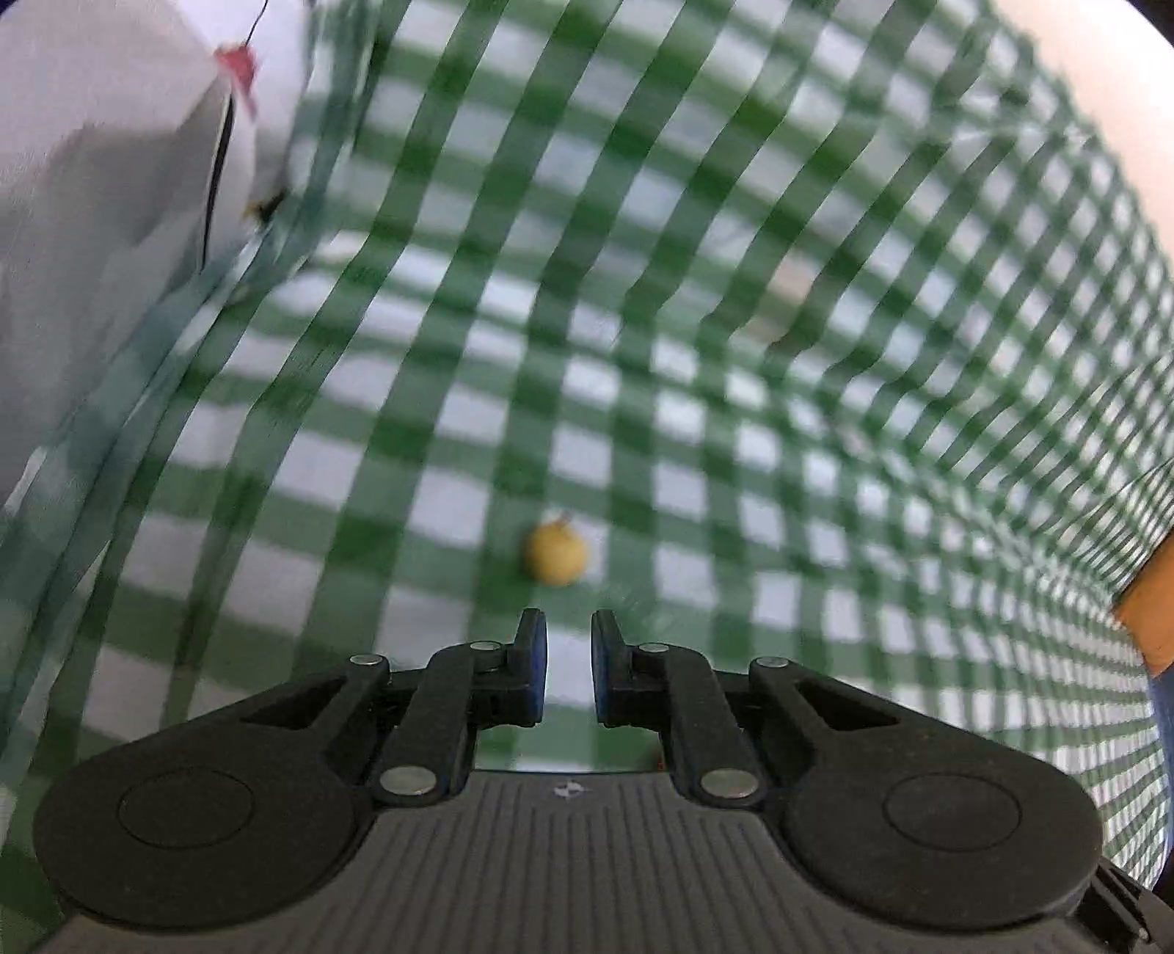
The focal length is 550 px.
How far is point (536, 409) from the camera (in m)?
0.30
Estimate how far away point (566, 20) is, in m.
0.23
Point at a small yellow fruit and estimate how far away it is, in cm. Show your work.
Pixel: (555, 553)
Edges: (534, 527), (578, 581)
Size in the image = √((578 - 534)² + (581 - 527)²) = 70 px
True size ≈ 3.0 cm
Distance = focal length · true size / size in the image = 550 · 3.0 / 70 = 23.6 cm
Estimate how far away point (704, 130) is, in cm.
28.7
